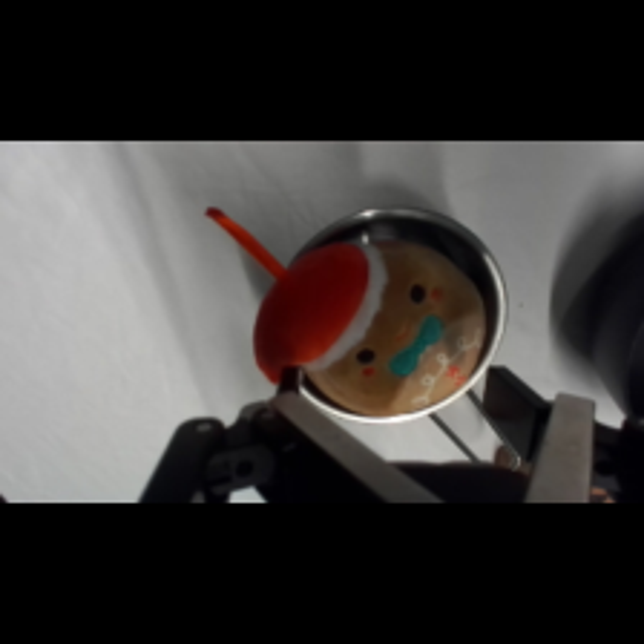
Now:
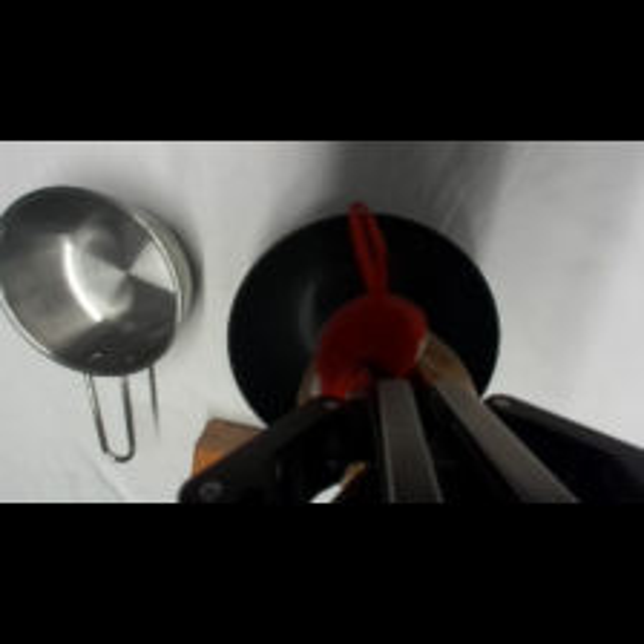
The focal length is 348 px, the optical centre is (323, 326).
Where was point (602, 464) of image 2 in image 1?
on the gripper
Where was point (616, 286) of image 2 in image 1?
out of view
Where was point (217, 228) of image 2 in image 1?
[514, 243]
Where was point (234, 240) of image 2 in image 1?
[534, 250]
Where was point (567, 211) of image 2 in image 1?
out of view
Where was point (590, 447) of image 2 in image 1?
on the gripper
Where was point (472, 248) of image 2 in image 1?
out of view
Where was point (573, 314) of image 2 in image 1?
out of view
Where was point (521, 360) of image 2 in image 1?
out of view
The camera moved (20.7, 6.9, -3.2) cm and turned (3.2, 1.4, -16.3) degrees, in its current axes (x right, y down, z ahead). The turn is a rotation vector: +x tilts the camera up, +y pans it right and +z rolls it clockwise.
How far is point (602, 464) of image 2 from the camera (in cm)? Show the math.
Same point in image 1: it moves with the camera, so can't triangulate
Estimated depth ≈ 8.6 cm
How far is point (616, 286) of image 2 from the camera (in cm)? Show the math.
Same point in image 1: out of view, so can't triangulate
Estimated depth ≈ 25.8 cm
